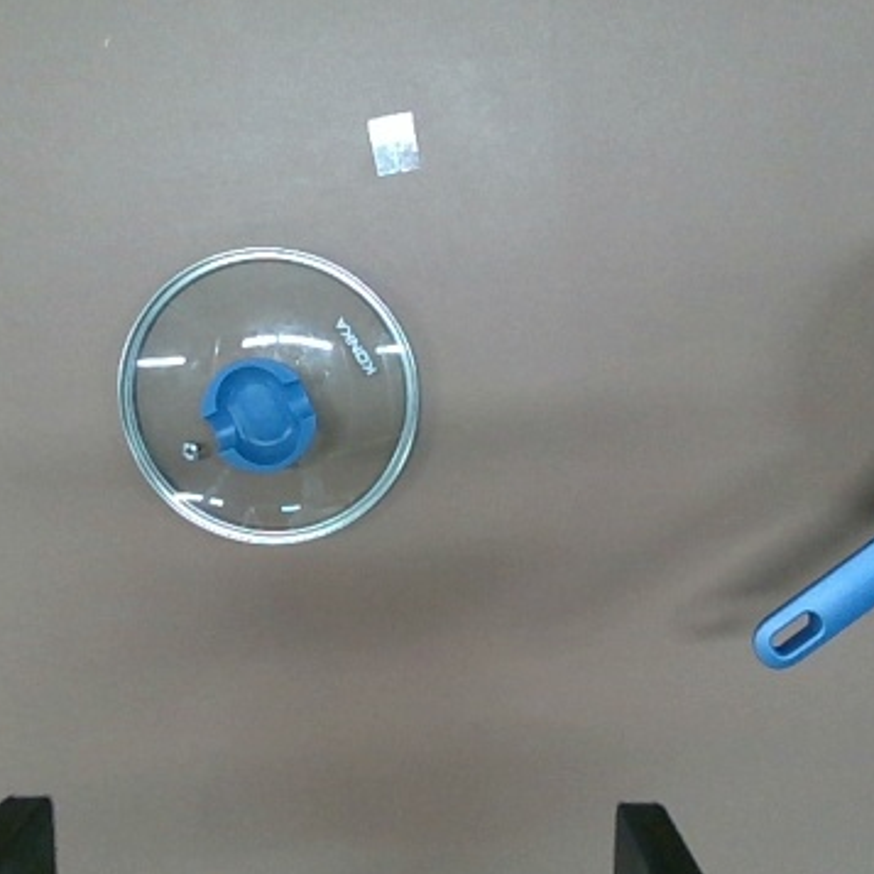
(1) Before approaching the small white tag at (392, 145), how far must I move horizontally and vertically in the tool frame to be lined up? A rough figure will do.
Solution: Move the gripper 1 centimetre right and 20 centimetres up.
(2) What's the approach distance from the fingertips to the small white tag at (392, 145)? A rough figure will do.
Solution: Around 37 centimetres forward.
